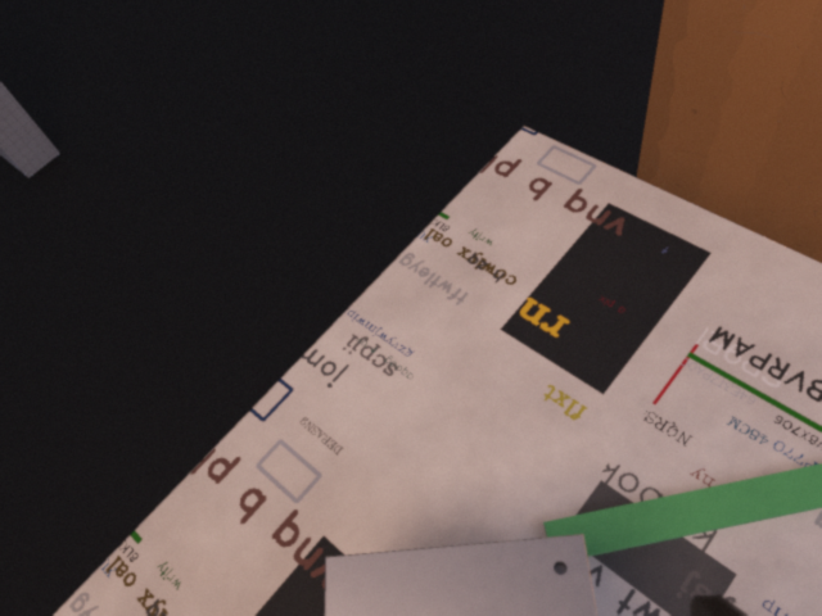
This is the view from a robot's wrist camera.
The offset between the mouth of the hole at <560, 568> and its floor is 0.7 cm.
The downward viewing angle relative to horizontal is 57 deg.
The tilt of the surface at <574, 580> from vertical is 90 deg.
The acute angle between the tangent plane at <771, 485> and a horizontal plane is 0 deg.
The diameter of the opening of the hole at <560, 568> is 0.5 cm.
